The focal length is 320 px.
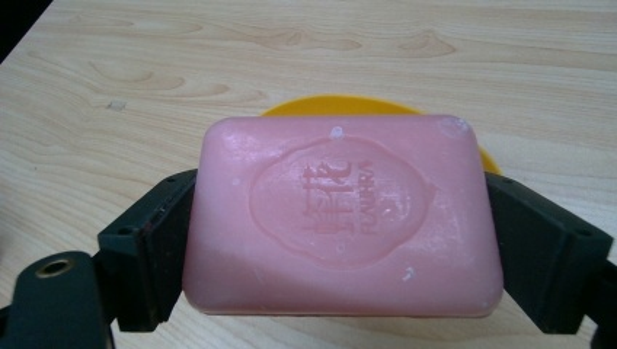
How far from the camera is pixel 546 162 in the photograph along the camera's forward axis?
6.78 inches

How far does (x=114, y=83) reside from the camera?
0.308m

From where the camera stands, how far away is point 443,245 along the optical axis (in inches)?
2.85

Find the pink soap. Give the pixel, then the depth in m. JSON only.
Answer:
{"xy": [342, 214], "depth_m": 0.075}

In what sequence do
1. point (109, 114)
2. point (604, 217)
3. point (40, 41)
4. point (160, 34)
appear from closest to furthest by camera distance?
1. point (604, 217)
2. point (109, 114)
3. point (160, 34)
4. point (40, 41)

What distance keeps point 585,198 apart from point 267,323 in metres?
0.181

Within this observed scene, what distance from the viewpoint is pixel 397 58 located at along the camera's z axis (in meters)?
0.227

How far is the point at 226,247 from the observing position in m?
0.076

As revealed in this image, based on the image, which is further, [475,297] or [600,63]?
[600,63]

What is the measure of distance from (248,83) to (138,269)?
0.216m

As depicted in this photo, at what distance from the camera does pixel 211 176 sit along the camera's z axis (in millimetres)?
82

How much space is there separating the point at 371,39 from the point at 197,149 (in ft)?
0.519

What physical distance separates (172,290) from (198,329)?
0.135m

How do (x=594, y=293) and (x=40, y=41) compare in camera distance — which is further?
(x=40, y=41)

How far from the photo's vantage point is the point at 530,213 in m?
0.071

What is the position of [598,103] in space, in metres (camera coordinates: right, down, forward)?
(0.164, -0.040, 0.177)

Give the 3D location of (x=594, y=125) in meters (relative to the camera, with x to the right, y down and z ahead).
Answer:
(0.158, -0.027, 0.173)

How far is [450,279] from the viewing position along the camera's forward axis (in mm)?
70
